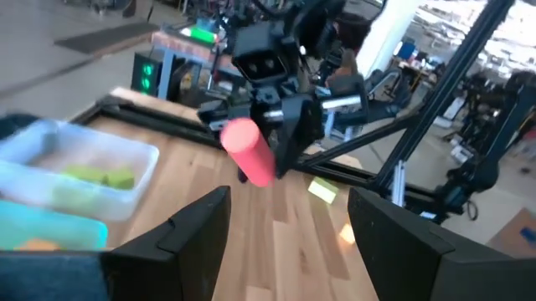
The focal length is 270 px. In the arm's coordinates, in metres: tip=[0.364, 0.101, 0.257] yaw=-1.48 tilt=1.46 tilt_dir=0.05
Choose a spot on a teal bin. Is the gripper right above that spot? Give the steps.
Teal bin: pixel (28, 222)
Where the gripper would land: below the image
Gap right in the image ≈ -0.228 m
Gap up in the image ≈ 0.146 m
Image right, in the arm's axes = (cos(yaw), sin(yaw)) = (cos(-1.48), sin(-1.48)) = (0.091, -0.996)
Image up, in the arm's axes = (-sin(yaw), cos(yaw)) = (0.996, 0.091)
Move = gap right · image right + gap up · image up = -0.228 · (0.091, -0.996) + 0.146 · (0.996, 0.091) = (0.125, 0.240) m
Target = tip + move = (0.364, 0.101) + (0.125, 0.240) = (0.489, 0.341) m
Distance to move = √(0.125² + 0.240²) = 0.271 m
Lined up (within 0.02 m)? 0.271 ≥ 0.02, so no
